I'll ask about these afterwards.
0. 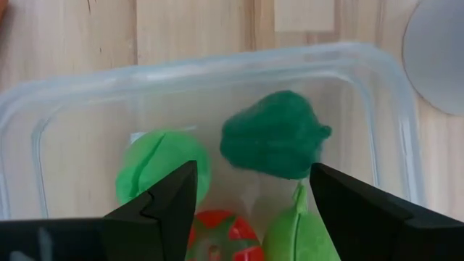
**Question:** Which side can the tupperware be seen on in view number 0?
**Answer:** left

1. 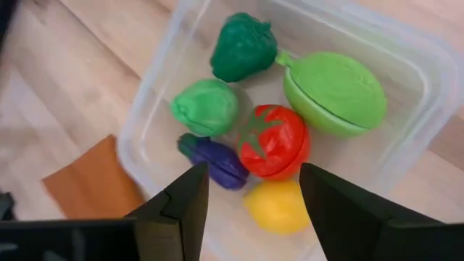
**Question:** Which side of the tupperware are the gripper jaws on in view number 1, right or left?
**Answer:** left

